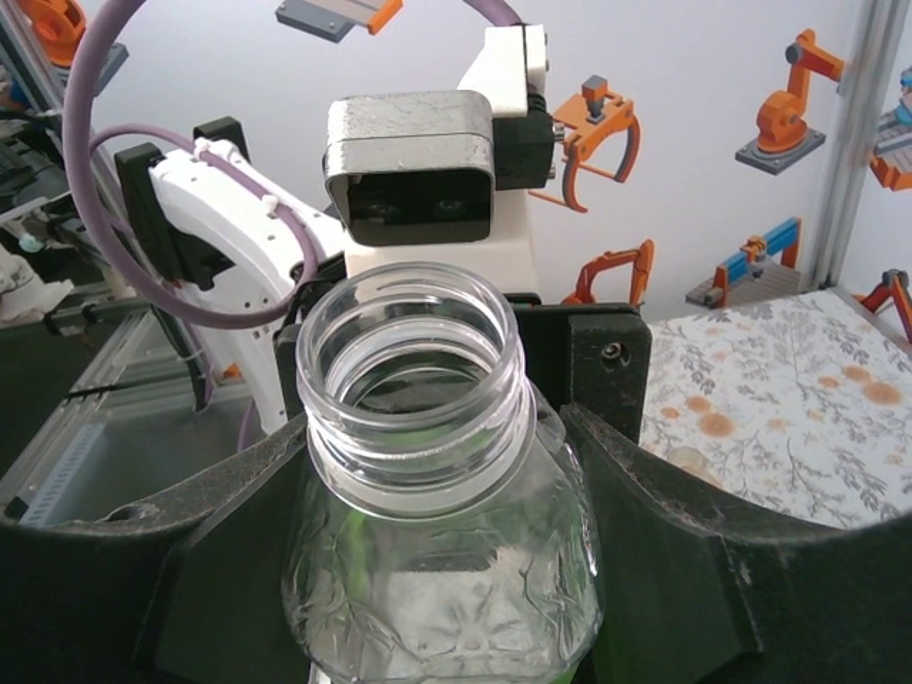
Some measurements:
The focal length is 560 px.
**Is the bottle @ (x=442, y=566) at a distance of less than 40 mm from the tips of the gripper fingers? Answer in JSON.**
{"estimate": false}

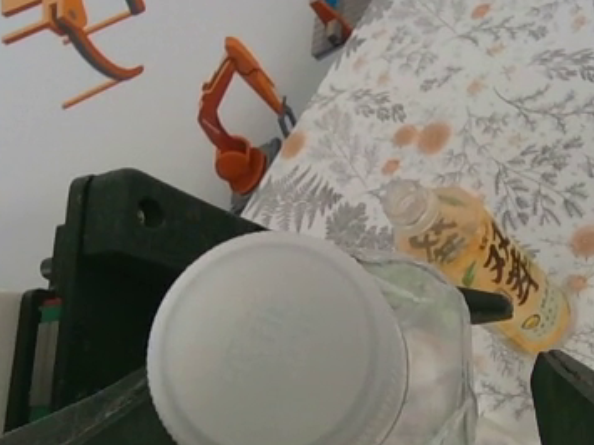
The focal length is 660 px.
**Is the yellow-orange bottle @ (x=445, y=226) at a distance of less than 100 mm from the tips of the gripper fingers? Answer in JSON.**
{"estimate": false}

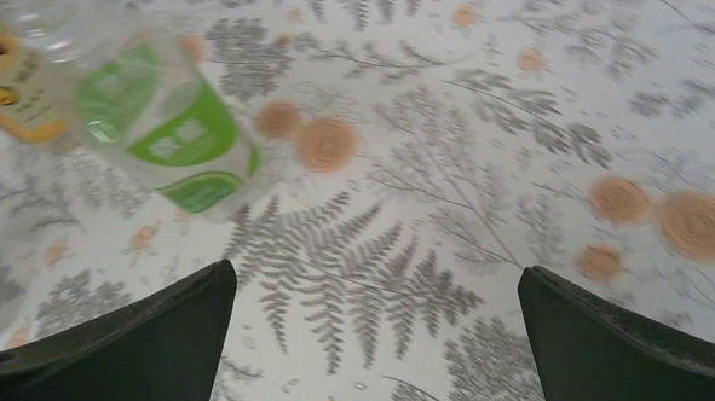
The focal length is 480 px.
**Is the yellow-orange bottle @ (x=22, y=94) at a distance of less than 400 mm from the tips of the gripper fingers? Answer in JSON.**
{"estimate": true}

